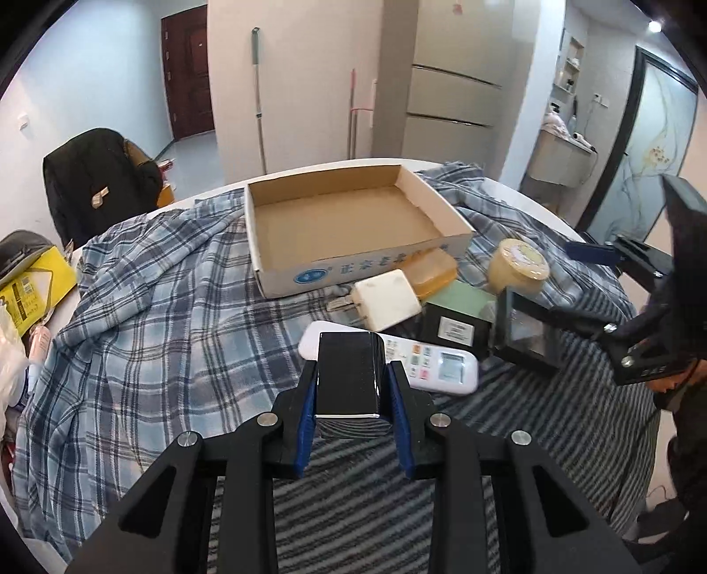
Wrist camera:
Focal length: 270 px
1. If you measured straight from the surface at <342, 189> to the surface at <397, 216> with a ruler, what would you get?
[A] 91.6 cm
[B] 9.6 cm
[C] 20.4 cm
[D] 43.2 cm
[B] 9.6 cm
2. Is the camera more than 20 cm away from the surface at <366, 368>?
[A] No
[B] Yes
[A] No
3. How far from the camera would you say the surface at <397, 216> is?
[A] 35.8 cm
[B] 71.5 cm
[A] 35.8 cm
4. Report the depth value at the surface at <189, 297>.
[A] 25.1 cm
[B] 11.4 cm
[A] 25.1 cm
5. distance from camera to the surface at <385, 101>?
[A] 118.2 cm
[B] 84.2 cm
[A] 118.2 cm
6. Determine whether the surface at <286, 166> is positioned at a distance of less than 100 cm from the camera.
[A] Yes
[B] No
[B] No
